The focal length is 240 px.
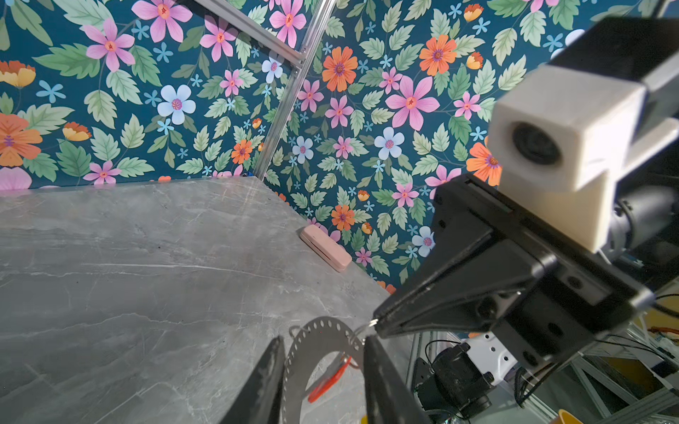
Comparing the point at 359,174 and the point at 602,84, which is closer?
the point at 602,84

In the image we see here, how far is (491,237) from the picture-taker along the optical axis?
0.430ft

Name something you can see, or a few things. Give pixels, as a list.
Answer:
- red-tagged key (330, 381)
- keyring (315, 341)

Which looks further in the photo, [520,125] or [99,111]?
[99,111]

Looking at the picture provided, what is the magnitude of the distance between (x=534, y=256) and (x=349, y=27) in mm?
798

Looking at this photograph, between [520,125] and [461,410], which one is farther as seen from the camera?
[461,410]

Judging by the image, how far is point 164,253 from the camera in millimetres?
444

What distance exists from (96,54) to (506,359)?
828mm

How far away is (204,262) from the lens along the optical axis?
472 millimetres

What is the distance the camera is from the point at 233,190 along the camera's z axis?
72.8 cm

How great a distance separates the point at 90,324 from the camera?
30.8cm

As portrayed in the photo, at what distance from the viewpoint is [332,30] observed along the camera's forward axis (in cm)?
72.9

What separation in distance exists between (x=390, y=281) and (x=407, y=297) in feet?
2.294

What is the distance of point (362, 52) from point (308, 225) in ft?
1.703

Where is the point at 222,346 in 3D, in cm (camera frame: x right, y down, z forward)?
(-16.0, 19.1, 36.9)

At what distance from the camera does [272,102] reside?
78.7cm

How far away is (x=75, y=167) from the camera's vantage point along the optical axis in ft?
1.529

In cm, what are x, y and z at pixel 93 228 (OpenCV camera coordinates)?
(-40.4, 2.3, 41.2)
